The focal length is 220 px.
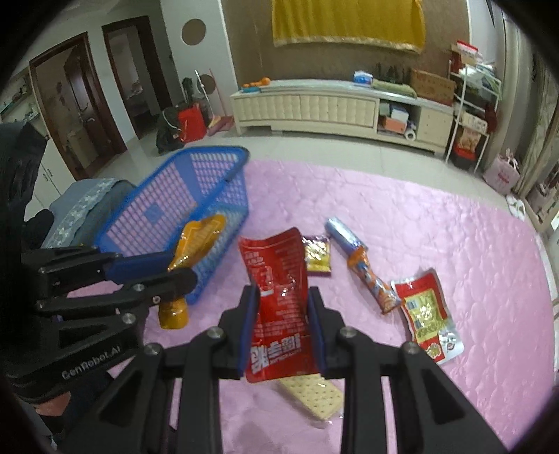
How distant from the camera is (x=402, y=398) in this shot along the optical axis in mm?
47

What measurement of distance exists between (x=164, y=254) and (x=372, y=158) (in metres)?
1.41

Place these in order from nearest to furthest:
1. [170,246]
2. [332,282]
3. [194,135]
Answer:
[332,282], [170,246], [194,135]

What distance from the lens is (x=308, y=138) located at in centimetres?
147.5

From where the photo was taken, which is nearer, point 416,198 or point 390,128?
point 416,198

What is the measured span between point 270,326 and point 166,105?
3.87 m

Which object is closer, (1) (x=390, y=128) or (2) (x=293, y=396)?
(2) (x=293, y=396)

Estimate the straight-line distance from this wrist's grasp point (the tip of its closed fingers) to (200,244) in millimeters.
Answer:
73

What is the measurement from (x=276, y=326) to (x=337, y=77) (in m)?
1.89

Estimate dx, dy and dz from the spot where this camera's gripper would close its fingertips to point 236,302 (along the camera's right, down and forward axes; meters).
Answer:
(-0.064, 0.058, 0.165)

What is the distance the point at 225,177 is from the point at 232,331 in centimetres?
23.6

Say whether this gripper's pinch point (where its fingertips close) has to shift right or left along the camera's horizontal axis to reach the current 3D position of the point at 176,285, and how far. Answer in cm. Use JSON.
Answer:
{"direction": "left", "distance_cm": 7.0}

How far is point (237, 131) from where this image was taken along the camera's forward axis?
166.0 cm

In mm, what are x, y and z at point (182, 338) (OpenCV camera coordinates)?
(-141, 146, 262)

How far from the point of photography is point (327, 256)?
32.0 cm

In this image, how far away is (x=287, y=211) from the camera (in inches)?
15.73

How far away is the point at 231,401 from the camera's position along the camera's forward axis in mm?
204

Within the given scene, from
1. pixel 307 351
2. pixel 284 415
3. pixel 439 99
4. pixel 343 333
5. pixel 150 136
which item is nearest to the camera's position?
pixel 343 333

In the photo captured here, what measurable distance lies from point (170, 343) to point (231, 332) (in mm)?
256

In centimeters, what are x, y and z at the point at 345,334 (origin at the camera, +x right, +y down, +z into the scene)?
(2.5, 3.8, 7.5)

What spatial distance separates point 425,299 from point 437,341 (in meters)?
0.07

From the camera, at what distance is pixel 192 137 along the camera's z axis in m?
1.75

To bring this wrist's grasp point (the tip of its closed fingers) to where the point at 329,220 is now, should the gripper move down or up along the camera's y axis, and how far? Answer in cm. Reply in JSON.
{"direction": "up", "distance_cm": 6.5}

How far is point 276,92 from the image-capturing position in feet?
4.25

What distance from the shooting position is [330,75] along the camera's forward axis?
135.0 cm

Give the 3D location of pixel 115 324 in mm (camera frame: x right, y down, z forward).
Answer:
(-70, 37, 65)

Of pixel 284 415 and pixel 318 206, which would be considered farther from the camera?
pixel 318 206
